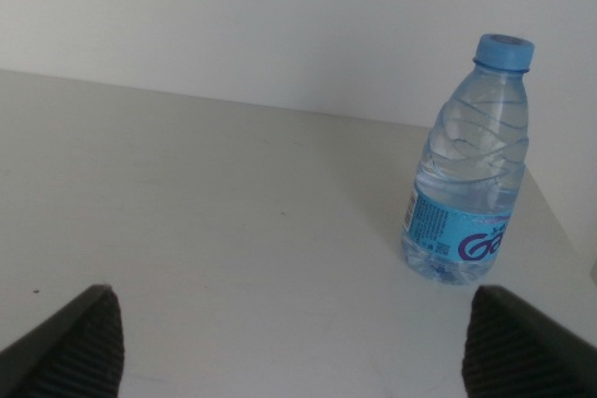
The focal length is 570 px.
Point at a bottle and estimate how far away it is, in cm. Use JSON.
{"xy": [471, 171], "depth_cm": 34.7}
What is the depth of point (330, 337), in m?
0.337
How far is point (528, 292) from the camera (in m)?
0.397
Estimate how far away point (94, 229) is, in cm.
40.9
